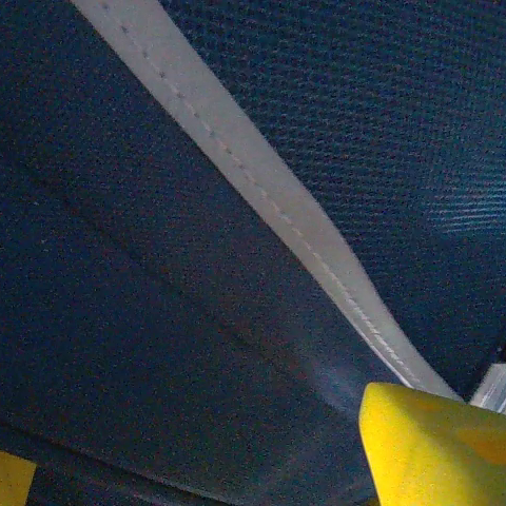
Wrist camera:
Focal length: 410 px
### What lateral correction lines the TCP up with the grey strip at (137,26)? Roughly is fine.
Taken left-right from the claw, the grey strip at (137,26) is located 1 cm to the left.

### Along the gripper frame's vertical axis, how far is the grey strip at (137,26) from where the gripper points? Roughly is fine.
The TCP, moving up or down in the gripper's own frame to center on the grey strip at (137,26), needs to go 8 cm up.

